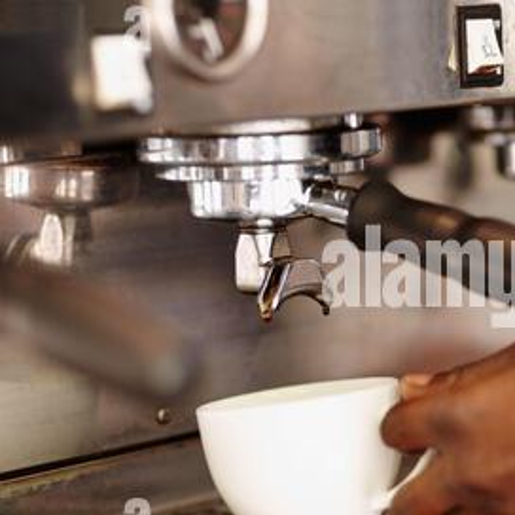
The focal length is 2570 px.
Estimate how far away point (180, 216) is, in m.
1.252
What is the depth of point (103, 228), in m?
1.212
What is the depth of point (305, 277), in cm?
115.7
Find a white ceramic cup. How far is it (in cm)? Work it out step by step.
Pixel: (305, 461)
Edges: (207, 462), (426, 457)
Span in the image = √((426 - 207)² + (462 - 457)²) = 219 px
True span ≈ 9.6 cm
Distance = focal length × true span / span in the image = 2570 × 9.6 / 219 = 112.7 cm
